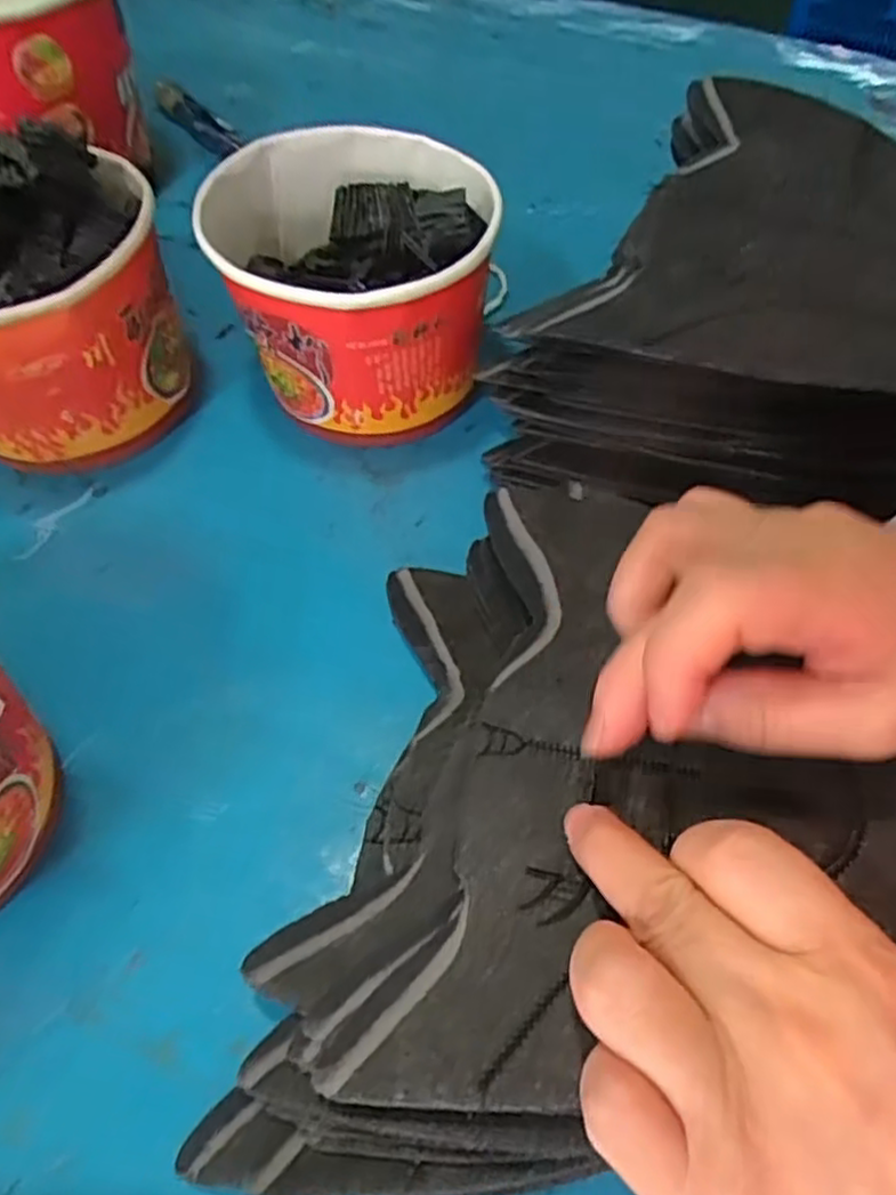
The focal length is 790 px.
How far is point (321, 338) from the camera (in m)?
0.31
